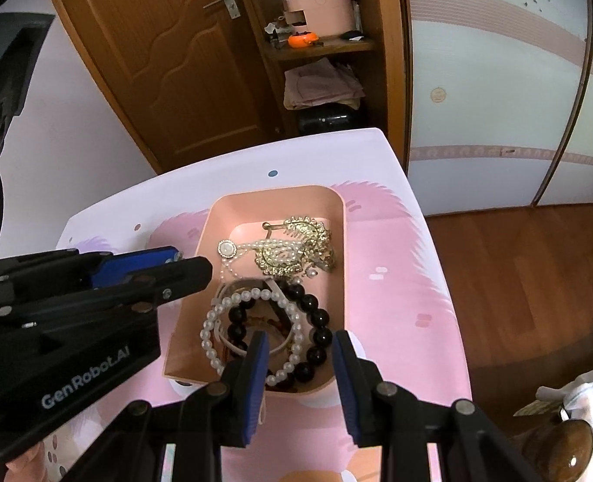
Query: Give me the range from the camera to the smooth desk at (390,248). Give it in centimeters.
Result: 23.5
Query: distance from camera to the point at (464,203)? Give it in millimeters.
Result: 958
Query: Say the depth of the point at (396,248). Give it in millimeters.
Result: 233
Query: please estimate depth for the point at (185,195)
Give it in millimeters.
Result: 351
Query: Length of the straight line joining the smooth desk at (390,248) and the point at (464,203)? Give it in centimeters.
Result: 96.9
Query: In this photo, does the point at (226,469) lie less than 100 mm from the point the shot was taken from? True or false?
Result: false
